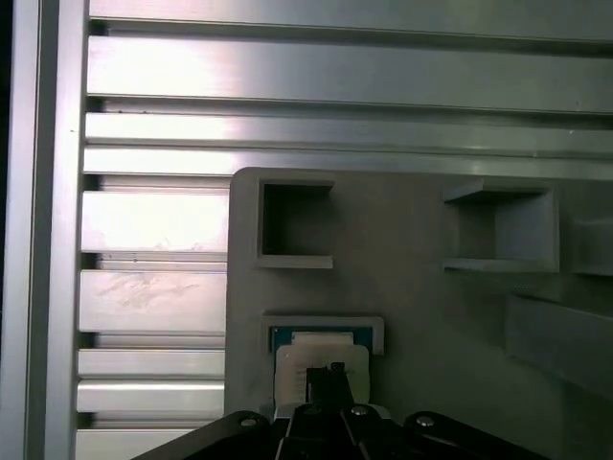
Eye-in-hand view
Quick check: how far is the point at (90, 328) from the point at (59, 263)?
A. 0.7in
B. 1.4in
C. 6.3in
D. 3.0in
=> B. 1.4in
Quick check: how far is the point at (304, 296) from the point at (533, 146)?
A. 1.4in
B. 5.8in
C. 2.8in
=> B. 5.8in
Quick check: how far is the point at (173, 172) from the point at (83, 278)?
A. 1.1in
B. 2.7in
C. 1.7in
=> B. 2.7in
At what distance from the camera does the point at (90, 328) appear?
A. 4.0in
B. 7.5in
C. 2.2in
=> B. 7.5in
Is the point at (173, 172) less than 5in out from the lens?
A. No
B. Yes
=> A. No
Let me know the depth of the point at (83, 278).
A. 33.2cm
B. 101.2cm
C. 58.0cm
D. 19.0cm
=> D. 19.0cm
